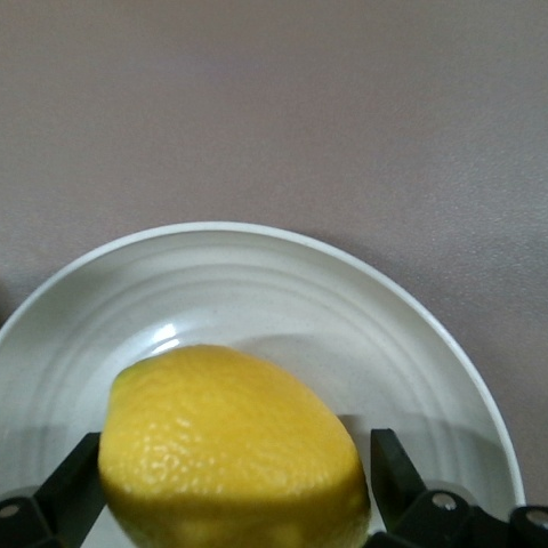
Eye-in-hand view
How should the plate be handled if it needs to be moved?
It should be kept level and held securely by its rim so that nothing rolls off.

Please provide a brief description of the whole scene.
A yellow lemon is positioned between two black gripper fingers, over a pale, round plate with concentric ridges. The plate rests on a plain greyish-brown surface, and the upper part of the view is otherwise empty.

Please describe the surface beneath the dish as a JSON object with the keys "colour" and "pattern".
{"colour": "greyish brown", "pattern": "plain"}

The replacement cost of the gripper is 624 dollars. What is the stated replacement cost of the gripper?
624 dollars

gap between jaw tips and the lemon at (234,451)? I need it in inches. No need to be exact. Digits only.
2

